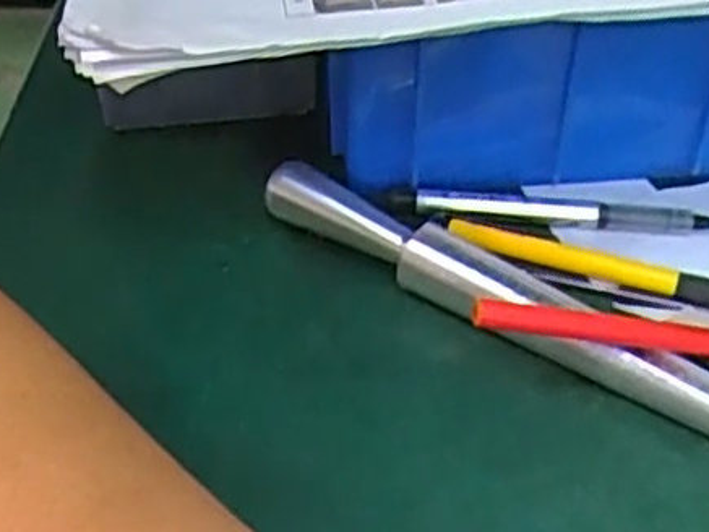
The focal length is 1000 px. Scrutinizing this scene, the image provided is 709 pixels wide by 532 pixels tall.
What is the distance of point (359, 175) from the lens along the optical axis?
15.56 inches

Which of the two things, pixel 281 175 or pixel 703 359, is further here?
pixel 281 175

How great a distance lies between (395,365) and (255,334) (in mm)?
48

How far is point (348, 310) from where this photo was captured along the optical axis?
340 mm

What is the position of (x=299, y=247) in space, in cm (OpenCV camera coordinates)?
(-2.0, -0.7, 36.0)

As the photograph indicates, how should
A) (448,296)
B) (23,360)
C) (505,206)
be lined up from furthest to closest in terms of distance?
(505,206)
(448,296)
(23,360)

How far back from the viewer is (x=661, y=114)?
0.366 m

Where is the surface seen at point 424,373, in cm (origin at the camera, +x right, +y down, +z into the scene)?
(2.2, 3.5, 32.1)

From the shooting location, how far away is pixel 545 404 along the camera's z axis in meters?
0.311

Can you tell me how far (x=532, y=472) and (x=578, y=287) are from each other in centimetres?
7.8

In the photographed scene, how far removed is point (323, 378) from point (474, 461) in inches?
2.23

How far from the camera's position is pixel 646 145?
1.241ft

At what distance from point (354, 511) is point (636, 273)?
134 millimetres

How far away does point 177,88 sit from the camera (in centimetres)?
36.9

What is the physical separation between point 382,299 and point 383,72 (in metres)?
0.076

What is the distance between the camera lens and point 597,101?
360mm

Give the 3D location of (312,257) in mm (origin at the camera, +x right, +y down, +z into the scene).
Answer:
(-15, -3, 357)

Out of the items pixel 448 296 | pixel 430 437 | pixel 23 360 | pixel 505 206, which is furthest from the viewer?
pixel 505 206

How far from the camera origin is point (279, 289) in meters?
0.345

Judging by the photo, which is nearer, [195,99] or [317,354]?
[317,354]

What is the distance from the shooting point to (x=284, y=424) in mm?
309

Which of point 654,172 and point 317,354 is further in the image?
point 654,172

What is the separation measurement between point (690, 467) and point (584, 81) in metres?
0.136
